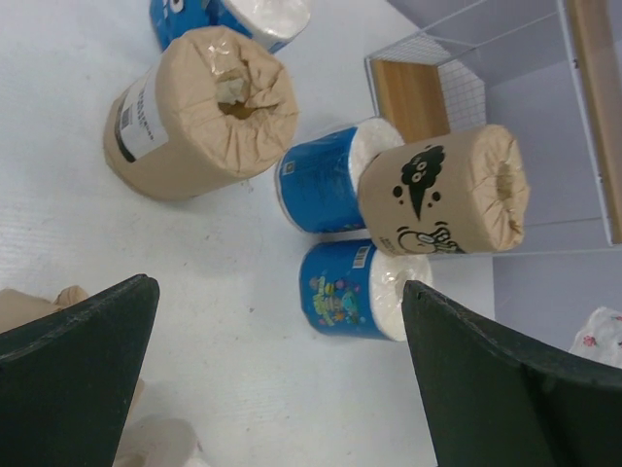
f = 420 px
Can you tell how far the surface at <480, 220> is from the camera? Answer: Approximately 31.8 centimeters
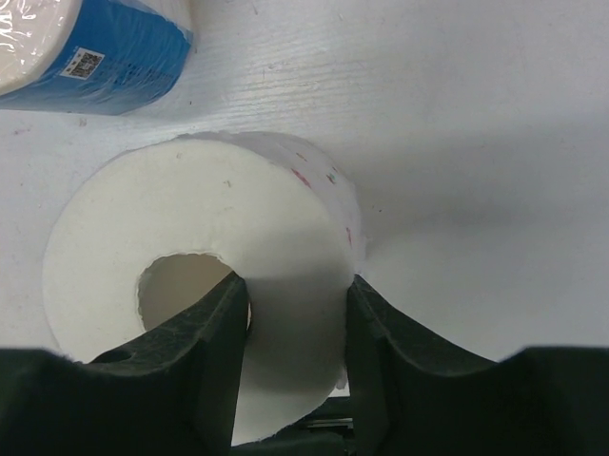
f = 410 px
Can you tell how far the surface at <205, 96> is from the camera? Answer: Approximately 23.2 centimeters
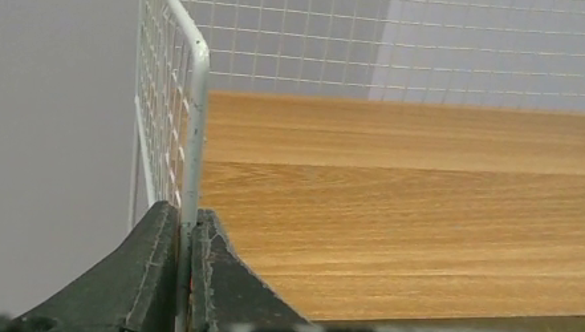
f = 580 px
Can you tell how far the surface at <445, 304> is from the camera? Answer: Approximately 16.8 centimeters
